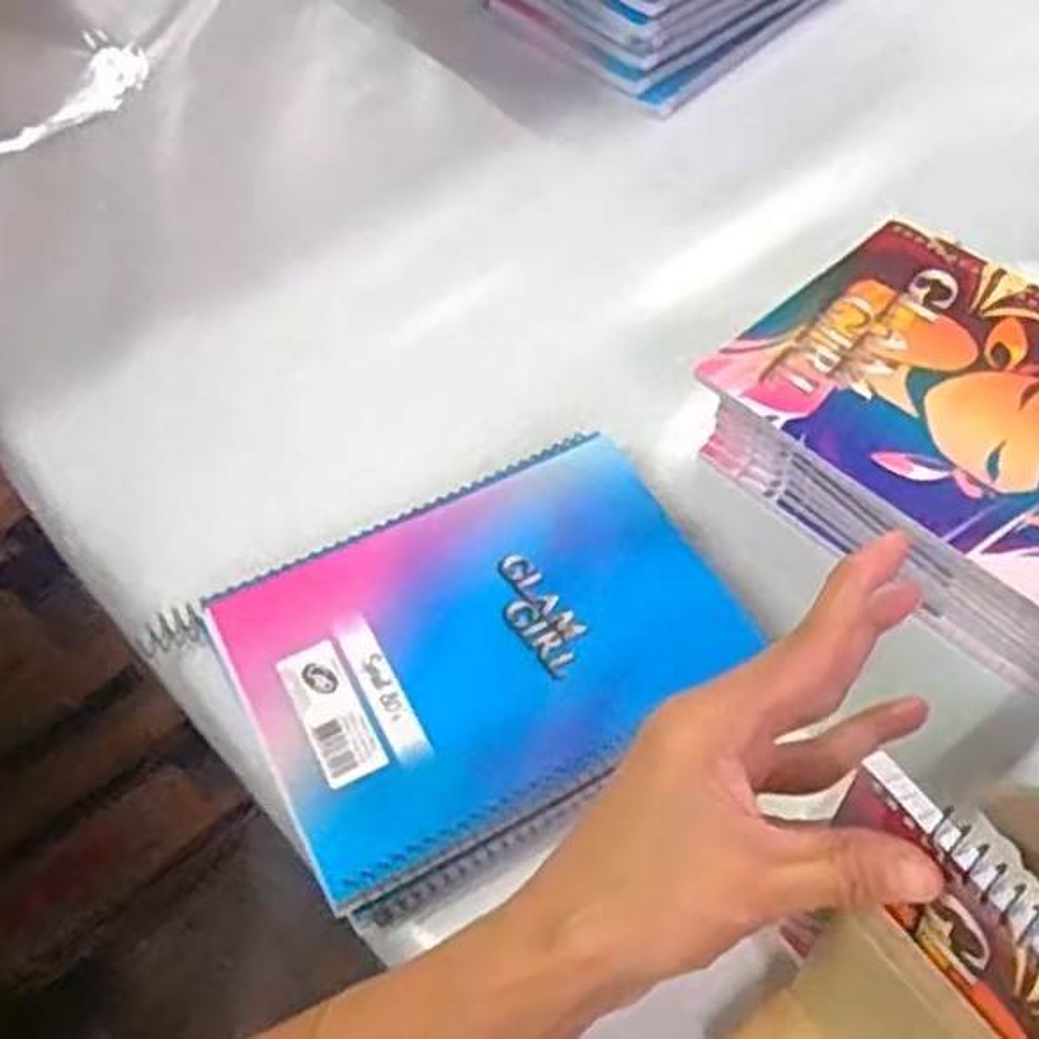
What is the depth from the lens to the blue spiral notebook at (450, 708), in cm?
46.7
